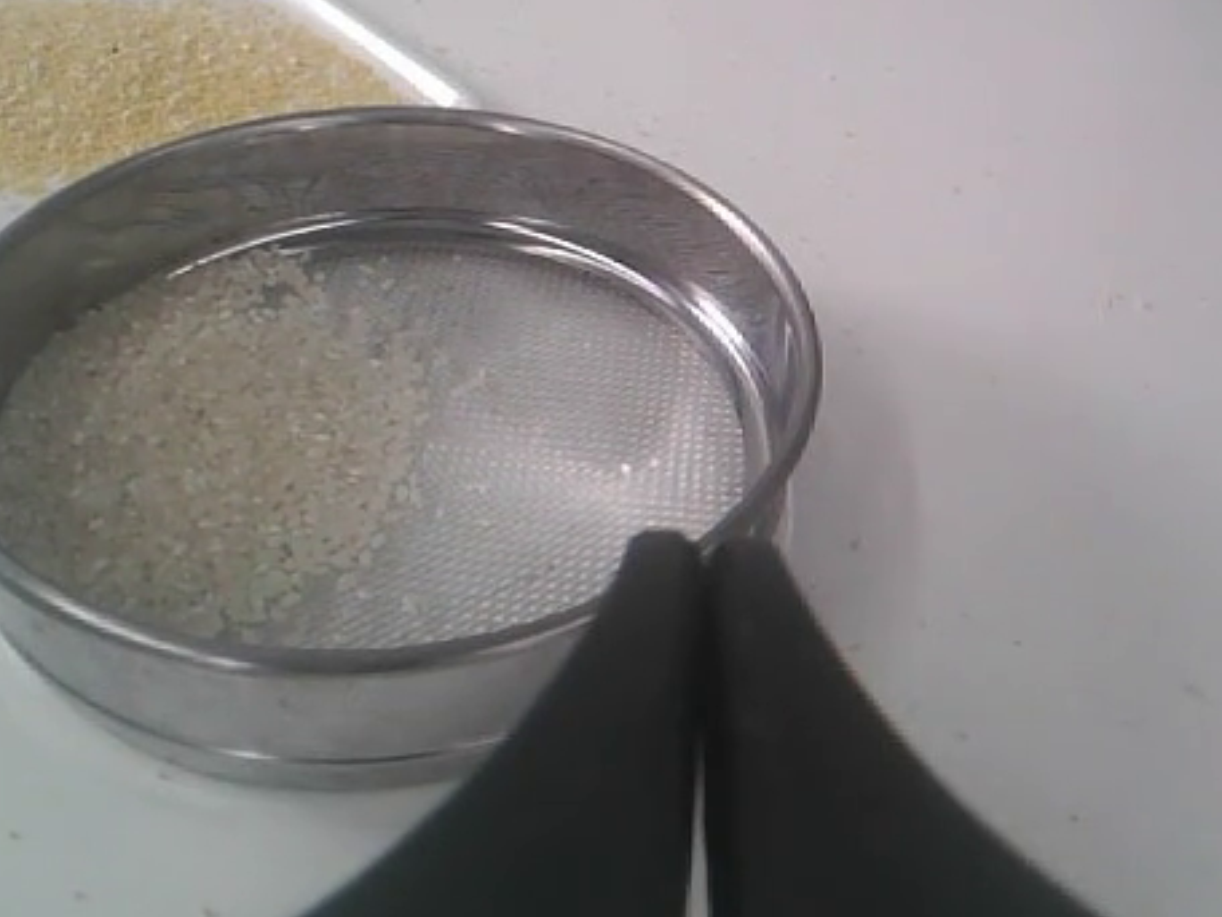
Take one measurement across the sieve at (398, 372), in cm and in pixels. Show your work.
True span ~ 20.7 cm
Edge pixels: (26, 656), (670, 166)
Span in the image = sqrt((670 - 26)**2 + (656 - 166)**2) = 809 px
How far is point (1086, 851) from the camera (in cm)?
28.6
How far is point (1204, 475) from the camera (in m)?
0.386
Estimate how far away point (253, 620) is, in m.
0.308
